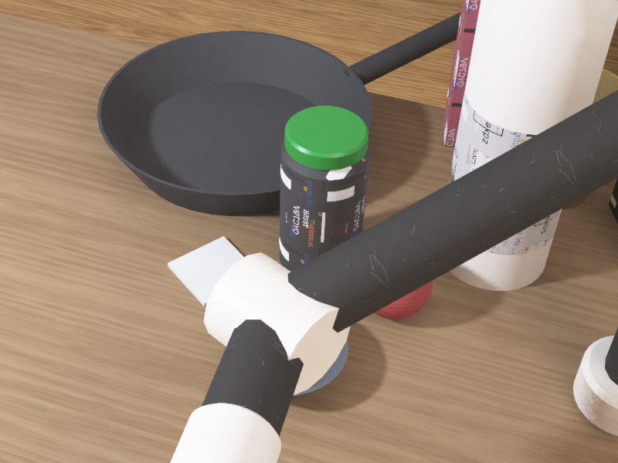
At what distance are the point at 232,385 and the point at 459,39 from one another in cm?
47.2

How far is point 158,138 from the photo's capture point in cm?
86.9

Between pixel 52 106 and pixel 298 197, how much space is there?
33.4 centimetres

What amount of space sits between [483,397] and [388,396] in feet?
0.22

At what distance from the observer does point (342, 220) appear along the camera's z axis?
0.70 metres

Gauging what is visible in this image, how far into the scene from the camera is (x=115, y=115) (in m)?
0.85

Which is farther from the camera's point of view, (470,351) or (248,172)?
(248,172)

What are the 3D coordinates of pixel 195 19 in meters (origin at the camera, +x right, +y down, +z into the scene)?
(-0.261, -0.485, 2.190)

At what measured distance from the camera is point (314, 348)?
0.48 metres

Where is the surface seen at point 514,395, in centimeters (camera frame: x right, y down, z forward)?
(14.6, 11.6, 67.9)

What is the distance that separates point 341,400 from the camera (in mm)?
671

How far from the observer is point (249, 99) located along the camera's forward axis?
916 mm

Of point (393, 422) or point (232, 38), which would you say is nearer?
point (393, 422)

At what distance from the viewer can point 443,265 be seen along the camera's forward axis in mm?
487

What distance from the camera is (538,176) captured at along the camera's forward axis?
0.48 metres

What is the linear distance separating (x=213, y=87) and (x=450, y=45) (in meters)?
1.32

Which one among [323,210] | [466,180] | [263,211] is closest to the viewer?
[466,180]
